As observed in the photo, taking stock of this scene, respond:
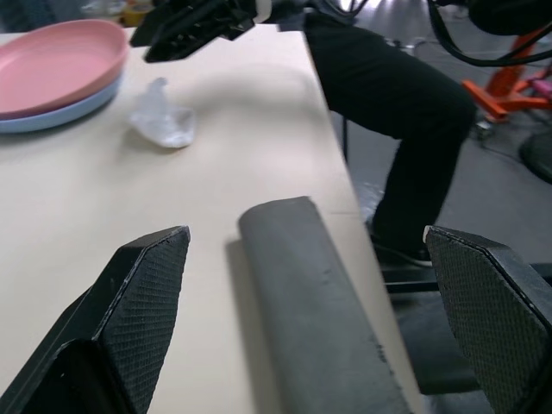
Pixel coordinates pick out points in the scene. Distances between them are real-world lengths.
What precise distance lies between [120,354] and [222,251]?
19.1 centimetres

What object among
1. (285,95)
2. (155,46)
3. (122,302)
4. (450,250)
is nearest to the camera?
(122,302)

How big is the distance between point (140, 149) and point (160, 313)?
0.298 m

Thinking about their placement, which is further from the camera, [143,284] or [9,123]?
[9,123]

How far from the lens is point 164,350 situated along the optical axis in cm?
7.9

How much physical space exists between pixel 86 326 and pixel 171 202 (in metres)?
0.240

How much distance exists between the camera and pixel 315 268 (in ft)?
0.672

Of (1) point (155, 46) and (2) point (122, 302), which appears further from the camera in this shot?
(1) point (155, 46)

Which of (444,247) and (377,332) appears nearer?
(444,247)

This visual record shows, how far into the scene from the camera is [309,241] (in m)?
0.220

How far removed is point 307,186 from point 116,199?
0.165m

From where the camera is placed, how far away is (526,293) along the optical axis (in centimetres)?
6.3

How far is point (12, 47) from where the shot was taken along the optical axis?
0.444 metres

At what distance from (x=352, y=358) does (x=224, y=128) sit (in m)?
0.274

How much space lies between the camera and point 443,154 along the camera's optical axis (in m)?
0.835

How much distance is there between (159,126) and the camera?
1.085 feet

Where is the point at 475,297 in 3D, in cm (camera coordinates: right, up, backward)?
(4.5, -2.0, -7.7)

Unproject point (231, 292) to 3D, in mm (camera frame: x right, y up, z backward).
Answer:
(-31, -57, -228)

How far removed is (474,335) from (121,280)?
0.078m

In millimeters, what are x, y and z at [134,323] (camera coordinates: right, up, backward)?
(-28, -23, -66)

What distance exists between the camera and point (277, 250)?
0.215 metres

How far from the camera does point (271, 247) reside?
21.8 cm

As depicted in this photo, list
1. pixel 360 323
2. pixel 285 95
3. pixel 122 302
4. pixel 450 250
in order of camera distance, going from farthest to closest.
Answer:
pixel 285 95, pixel 360 323, pixel 450 250, pixel 122 302
